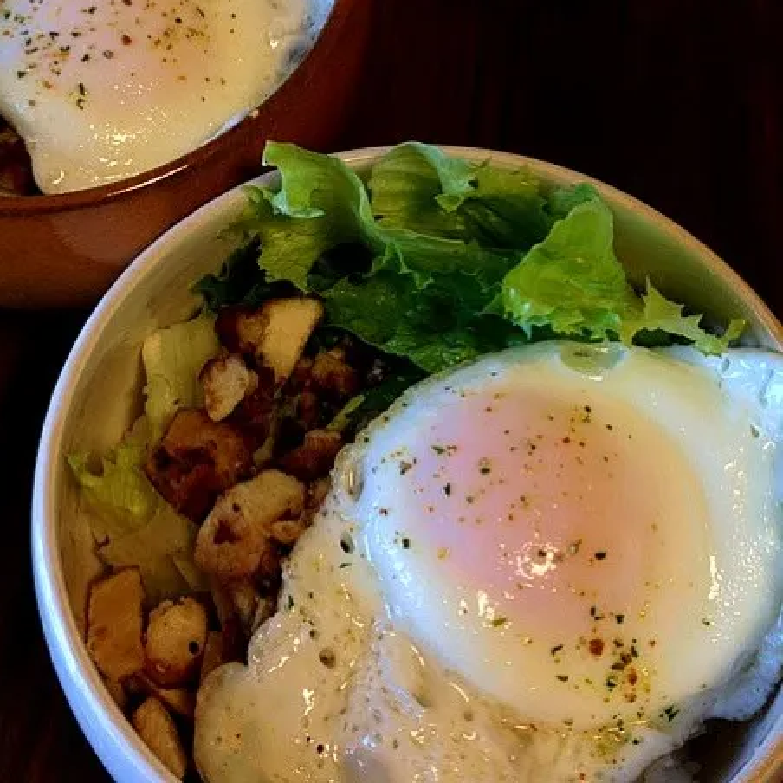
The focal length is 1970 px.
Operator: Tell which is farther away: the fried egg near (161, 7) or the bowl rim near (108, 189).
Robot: the fried egg
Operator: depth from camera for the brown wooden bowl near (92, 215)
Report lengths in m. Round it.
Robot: roughly 0.41 metres
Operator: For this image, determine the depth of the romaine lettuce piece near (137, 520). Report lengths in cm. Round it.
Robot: roughly 41 centimetres
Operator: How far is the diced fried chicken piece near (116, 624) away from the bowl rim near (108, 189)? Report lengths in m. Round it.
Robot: roughly 0.09 metres
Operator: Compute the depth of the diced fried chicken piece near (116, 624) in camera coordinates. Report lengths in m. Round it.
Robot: roughly 0.39 metres
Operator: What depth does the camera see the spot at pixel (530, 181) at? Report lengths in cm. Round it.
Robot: roughly 40 centimetres
